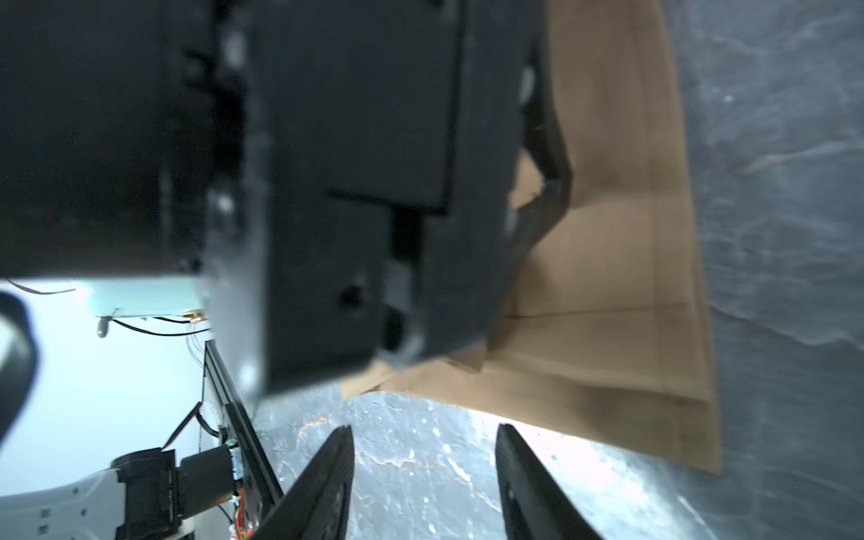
alignment move for the tan skirt at (608, 280) (centimetres)?
Shift 6 cm right and 4 cm up.
